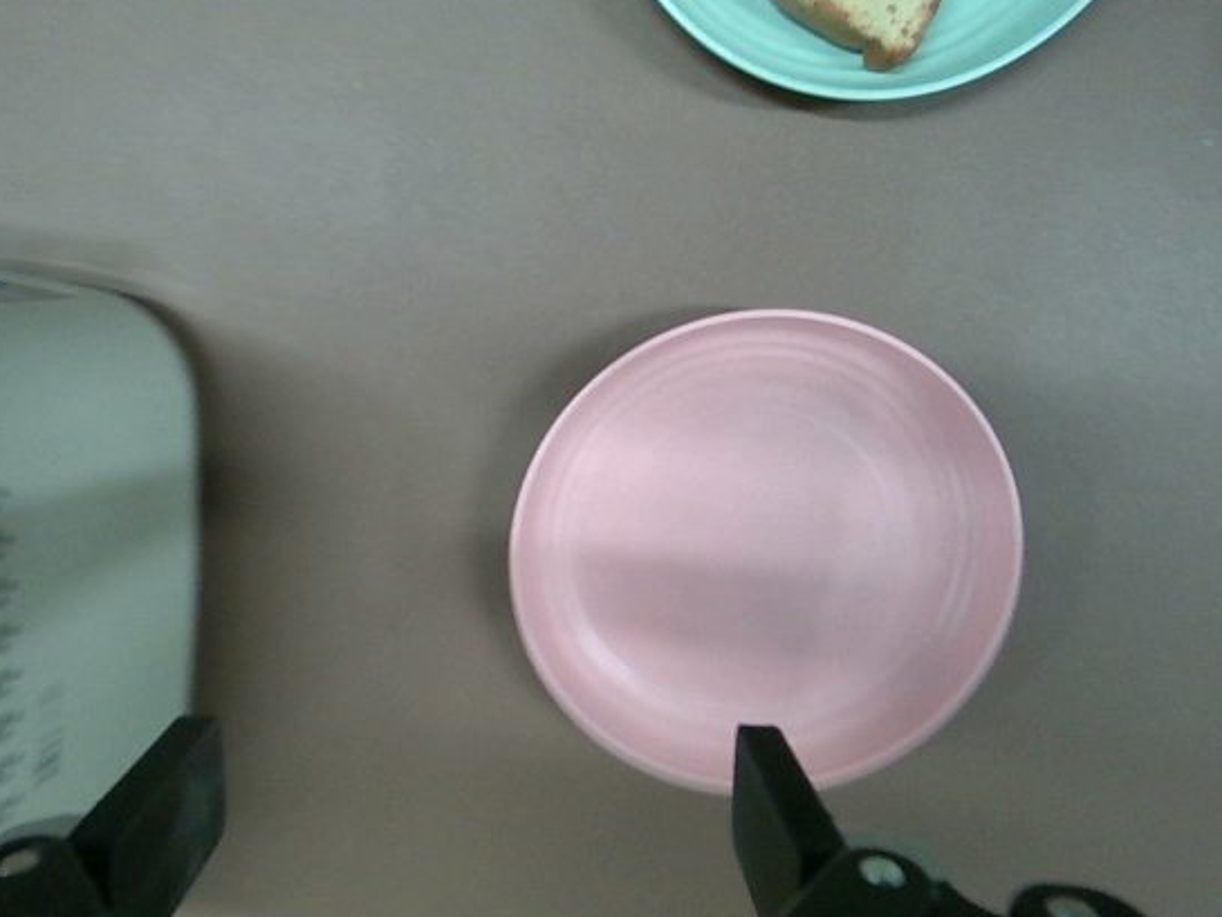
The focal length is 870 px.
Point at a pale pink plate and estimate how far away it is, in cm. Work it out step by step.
Position in the image: (767, 545)
Endpoints: (509, 567), (1023, 534)
Apparent span = √((1023 − 509)² + (567 − 534)²) = 515 px
Real span ≈ 20.2 cm
Depth = focal length × real span / apparent span = 870 × 20.2 / 515 = 34.1 cm
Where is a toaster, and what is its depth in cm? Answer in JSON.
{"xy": [12, 545], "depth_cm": 23.3}
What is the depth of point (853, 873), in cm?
10.4
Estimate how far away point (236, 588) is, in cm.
37.8
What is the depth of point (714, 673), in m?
0.375
